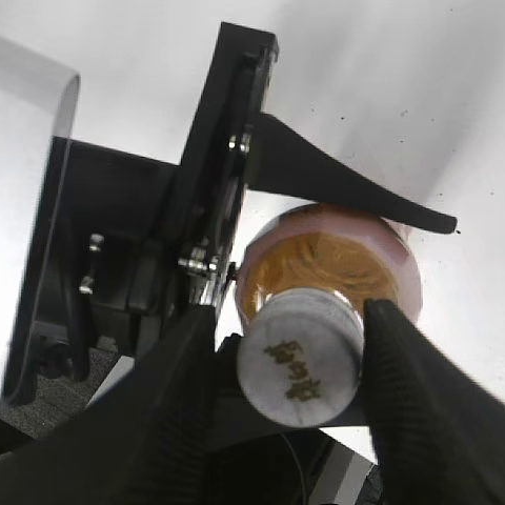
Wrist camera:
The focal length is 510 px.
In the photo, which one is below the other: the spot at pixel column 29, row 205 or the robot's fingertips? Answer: the robot's fingertips
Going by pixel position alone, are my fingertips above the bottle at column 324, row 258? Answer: no
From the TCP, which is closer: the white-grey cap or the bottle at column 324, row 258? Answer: the white-grey cap
